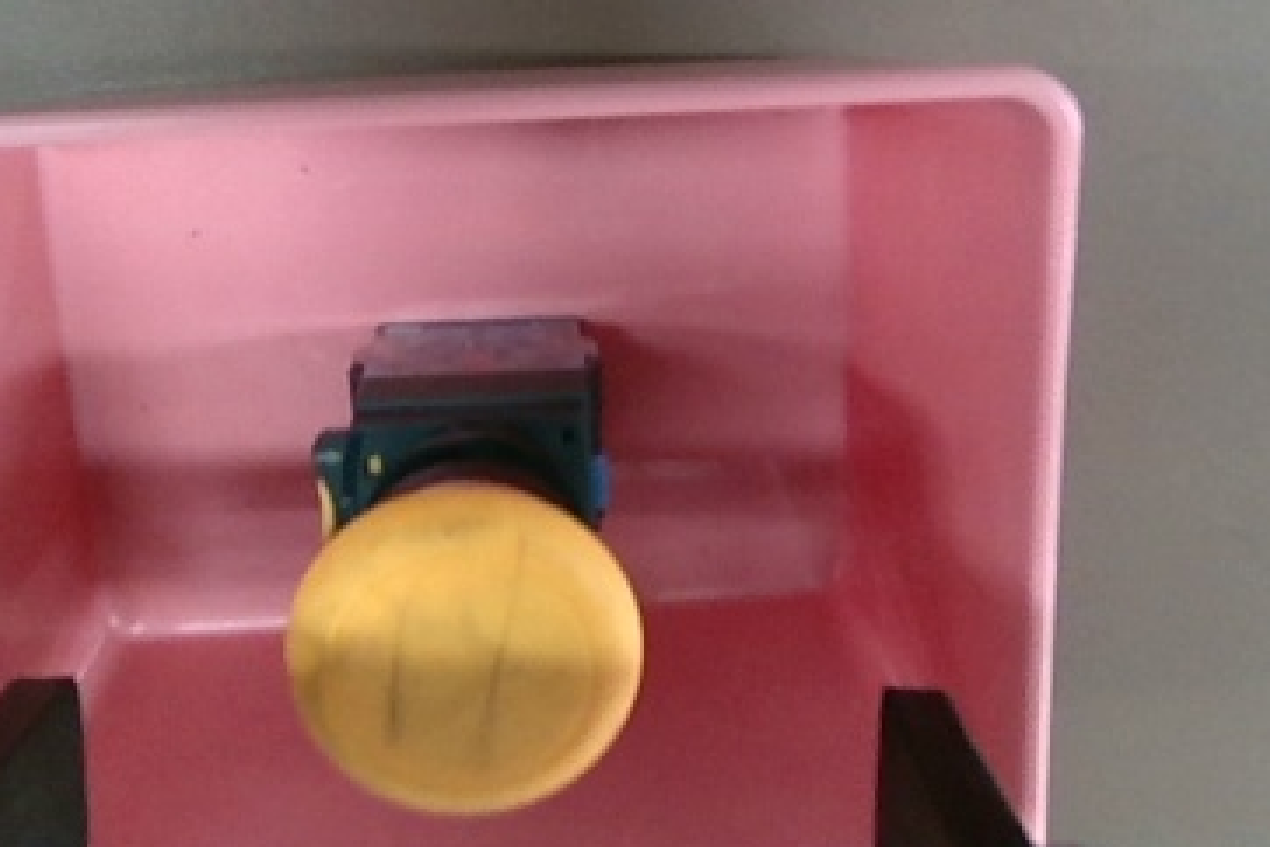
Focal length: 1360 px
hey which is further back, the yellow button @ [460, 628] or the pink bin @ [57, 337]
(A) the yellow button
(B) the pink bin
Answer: B
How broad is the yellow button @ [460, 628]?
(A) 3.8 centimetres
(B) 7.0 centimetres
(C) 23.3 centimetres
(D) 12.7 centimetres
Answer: A
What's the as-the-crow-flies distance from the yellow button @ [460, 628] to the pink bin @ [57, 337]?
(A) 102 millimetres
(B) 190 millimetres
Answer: A
